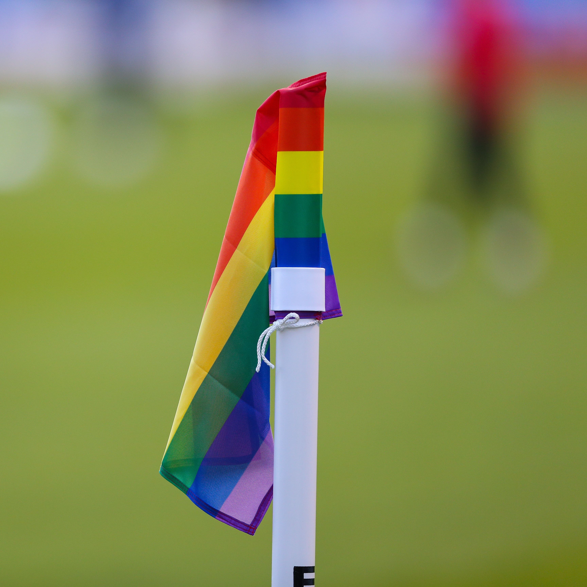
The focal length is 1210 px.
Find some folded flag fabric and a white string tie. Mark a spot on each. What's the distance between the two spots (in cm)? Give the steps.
Folded flag fabric: at (240, 312), depth ≈ 149.4 cm
White string tie: at (276, 326), depth ≈ 139.1 cm
Offset in the image plane ≈ 3.6 cm
Depth offset = 149.4 − 139.1 = 10.3 cm
Straight-line distance = √(offset in the image plane² + depth offset²) = √(3.6² + 10.3²) = 10.9 cm
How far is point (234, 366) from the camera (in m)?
1.512
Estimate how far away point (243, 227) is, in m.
1.479
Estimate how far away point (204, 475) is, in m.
1.525
